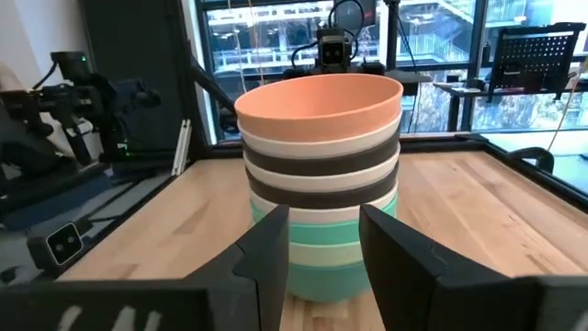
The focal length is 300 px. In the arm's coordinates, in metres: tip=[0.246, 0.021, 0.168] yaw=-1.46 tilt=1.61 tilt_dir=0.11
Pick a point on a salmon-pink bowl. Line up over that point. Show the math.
Salmon-pink bowl: at (335, 106)
Where the gripper would land: below the image
Error right in the image ≈ 0.029 m
Error up in the image ≈ 0.243 m
Image right, in the arm's axes = (cos(yaw), sin(yaw)) = (cos(-1.46), sin(-1.46)) = (0.111, -0.994)
Image up, in the arm's axes = (-sin(yaw), cos(yaw)) = (0.994, 0.111)
Move = error right × image right + error up × image up = 0.029 × (0.111, -0.994) + 0.243 × (0.994, 0.111) = (0.245, -0.002) m
Goal = tip + move = (0.246, 0.021) + (0.245, -0.002) = (0.491, 0.019) m
Length of the move = √(0.245² + (-0.002)²) = 0.245 m
Lined up to begin with (within 0.02 m)? 0.245 ≥ 0.02, so no
